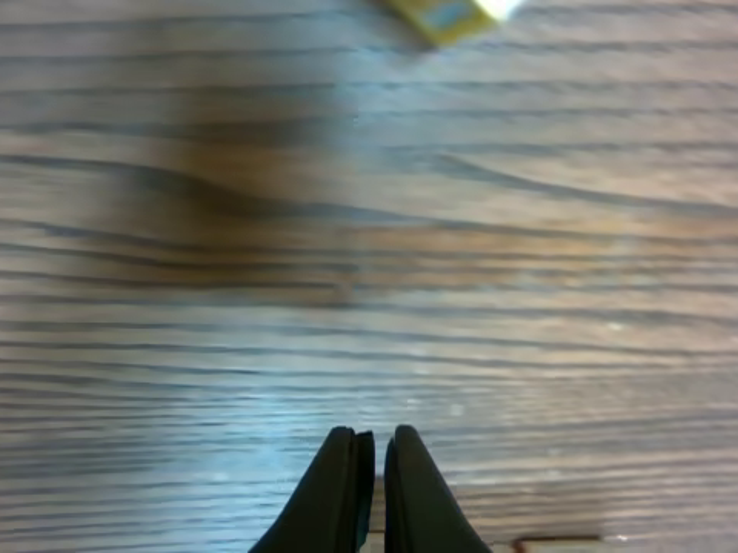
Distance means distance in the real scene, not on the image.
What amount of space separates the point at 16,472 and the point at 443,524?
0.372 ft

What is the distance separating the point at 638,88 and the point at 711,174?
0.104 feet

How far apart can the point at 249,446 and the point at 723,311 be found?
13.6cm

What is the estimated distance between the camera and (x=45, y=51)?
0.096 meters

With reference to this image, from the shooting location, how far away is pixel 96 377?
11.6 cm

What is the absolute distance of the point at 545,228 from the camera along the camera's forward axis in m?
0.125

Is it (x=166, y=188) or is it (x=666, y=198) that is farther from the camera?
(x=666, y=198)

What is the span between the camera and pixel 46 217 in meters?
0.104

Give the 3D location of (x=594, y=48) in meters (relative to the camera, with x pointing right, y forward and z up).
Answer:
(0.051, 0.114, 0.052)

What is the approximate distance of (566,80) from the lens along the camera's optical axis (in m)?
0.115

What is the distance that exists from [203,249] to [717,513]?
18.3 centimetres

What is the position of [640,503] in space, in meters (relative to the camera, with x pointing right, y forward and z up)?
(0.086, 0.158, -0.072)

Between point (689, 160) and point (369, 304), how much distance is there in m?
0.089

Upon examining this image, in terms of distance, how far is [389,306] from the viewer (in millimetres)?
124

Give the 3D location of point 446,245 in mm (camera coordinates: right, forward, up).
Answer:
(19, 122, 8)

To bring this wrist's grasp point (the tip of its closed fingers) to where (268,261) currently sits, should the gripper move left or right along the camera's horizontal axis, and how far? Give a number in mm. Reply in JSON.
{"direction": "left", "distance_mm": 21}

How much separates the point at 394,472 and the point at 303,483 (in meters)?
0.013

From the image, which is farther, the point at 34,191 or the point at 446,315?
the point at 446,315

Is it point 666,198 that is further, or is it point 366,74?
point 666,198

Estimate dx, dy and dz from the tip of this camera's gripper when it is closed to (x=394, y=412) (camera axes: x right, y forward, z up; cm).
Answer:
(0.9, 3.8, -0.2)

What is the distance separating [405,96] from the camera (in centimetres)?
11.0

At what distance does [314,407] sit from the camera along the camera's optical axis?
0.128 meters

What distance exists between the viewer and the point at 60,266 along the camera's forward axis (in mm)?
107

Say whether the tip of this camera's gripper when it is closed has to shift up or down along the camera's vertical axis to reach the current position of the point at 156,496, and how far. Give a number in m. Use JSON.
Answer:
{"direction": "down", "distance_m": 0.023}

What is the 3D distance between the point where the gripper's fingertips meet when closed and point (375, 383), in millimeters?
35
